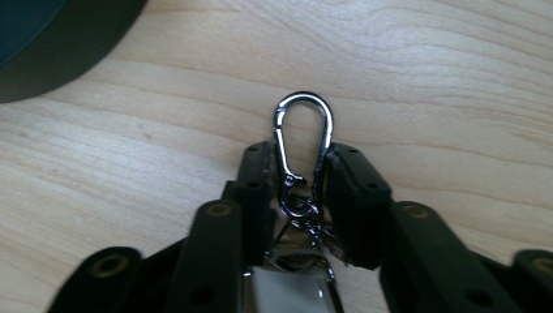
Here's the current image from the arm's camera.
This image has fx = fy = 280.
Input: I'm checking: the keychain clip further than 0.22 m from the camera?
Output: No.
